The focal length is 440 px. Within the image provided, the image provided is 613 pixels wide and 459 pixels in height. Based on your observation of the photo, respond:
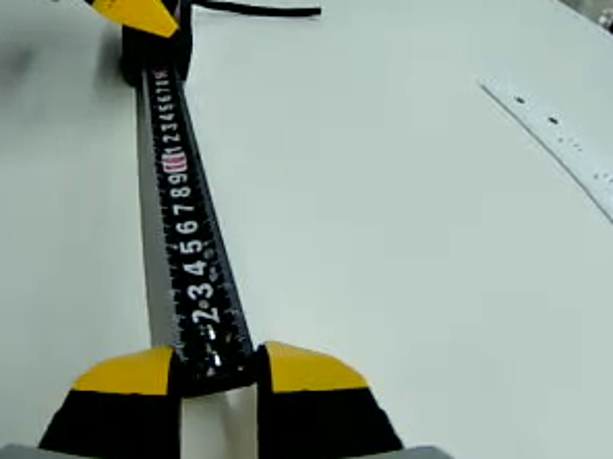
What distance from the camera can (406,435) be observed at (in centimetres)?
14.0

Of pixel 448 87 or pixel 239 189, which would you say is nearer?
pixel 239 189

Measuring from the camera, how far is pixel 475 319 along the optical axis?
0.179 metres

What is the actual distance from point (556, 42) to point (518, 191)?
1.342 ft

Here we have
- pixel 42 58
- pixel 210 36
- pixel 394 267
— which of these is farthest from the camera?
pixel 210 36

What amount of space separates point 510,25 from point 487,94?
269 mm

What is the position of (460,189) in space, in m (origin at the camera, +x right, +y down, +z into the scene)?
(0.088, -0.020, 0.237)

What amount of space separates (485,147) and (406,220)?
104mm

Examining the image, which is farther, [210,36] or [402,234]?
[210,36]

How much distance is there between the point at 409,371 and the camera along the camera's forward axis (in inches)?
6.22

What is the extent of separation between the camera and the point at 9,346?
0.128 meters

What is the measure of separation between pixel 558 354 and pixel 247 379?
0.462ft

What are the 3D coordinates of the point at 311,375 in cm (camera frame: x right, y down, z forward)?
(0.2, 3.4, 9.8)

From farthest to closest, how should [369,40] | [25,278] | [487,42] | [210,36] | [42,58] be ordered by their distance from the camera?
[487,42] > [369,40] > [210,36] > [42,58] > [25,278]

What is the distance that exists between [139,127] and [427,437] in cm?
20.1

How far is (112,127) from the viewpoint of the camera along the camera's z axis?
0.726 ft

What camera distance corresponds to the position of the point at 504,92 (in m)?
0.341

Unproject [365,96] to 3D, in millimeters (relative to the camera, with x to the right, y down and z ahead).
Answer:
(42, -90, 290)

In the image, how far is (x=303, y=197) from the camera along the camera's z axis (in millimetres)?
211

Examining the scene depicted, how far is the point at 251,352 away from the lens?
124mm

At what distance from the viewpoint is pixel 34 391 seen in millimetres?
121

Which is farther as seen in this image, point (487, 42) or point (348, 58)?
point (487, 42)

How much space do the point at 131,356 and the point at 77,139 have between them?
16.0cm
